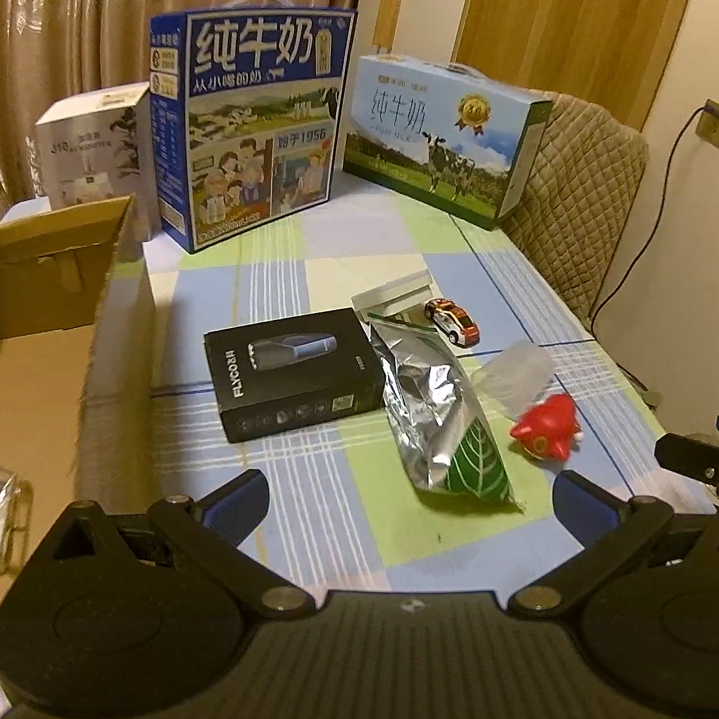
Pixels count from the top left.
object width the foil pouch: 2.7 inches
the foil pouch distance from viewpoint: 12.3 inches
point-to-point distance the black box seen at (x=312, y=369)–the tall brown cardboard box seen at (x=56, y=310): 11.0 inches
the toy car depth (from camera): 16.8 inches
